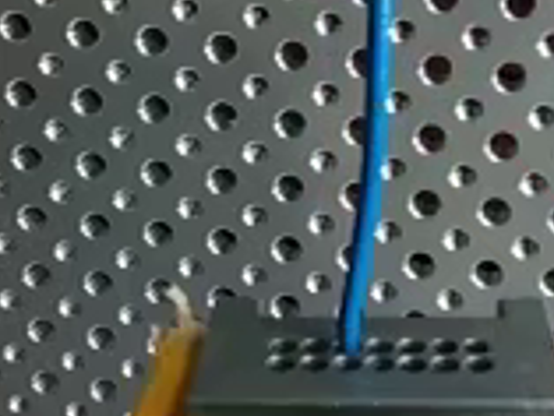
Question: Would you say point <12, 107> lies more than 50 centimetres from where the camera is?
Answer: No

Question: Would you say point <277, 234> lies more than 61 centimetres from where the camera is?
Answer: No

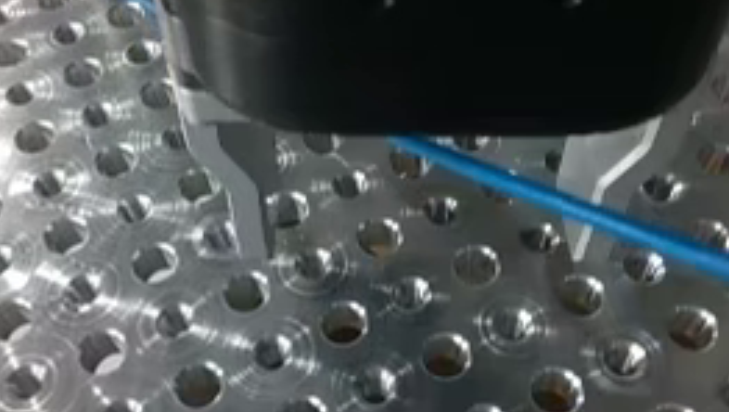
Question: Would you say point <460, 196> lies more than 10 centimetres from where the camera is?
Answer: Yes

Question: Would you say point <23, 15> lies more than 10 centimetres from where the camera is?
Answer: Yes

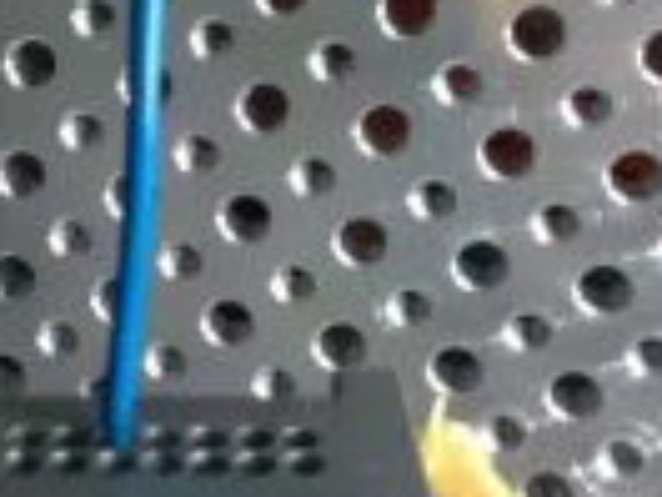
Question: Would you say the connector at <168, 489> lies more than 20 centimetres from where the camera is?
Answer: No

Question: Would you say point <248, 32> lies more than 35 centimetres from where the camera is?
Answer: No

